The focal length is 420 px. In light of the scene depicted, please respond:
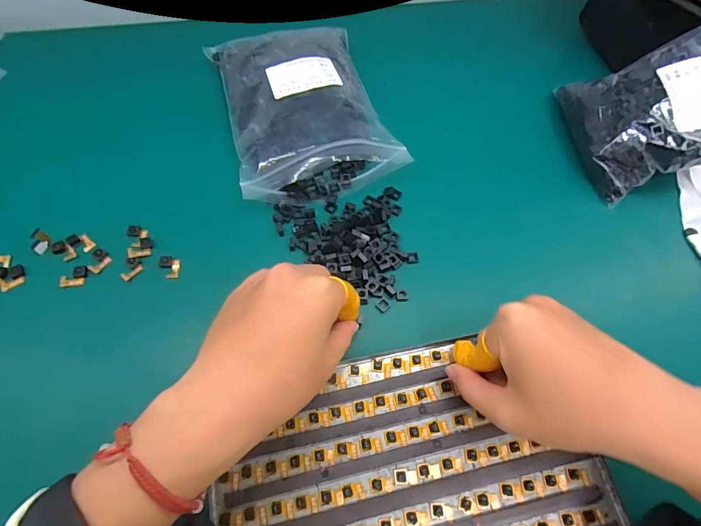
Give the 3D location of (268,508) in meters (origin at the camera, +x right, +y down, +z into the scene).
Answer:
(-0.050, 0.150, 0.256)

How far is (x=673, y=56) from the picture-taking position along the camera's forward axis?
36.1 cm

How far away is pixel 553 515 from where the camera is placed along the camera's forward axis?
0.262 m

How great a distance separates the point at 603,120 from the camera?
0.368 metres

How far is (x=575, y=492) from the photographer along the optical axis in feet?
0.881

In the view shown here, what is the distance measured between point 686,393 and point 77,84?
0.589 metres

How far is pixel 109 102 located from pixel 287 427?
43.2 centimetres

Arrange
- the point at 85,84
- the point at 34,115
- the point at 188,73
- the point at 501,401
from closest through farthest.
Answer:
the point at 501,401
the point at 34,115
the point at 85,84
the point at 188,73

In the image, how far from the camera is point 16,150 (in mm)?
399

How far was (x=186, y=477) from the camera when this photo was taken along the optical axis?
185 mm

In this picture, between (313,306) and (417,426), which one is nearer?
(313,306)

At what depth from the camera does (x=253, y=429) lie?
20.3cm

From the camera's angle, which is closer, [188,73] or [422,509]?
[422,509]

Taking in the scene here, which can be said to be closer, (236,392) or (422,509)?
(236,392)

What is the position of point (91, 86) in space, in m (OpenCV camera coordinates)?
(-0.292, -0.199, 0.472)

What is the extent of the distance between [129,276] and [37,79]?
276mm

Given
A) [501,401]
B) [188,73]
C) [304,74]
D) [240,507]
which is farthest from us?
[188,73]

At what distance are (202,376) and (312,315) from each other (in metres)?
0.063

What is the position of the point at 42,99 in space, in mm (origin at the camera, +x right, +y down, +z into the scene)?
(-317, -168, 432)

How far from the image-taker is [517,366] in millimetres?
221

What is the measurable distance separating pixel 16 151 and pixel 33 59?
0.111 metres

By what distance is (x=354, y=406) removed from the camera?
0.284 m

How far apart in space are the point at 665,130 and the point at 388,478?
0.347m
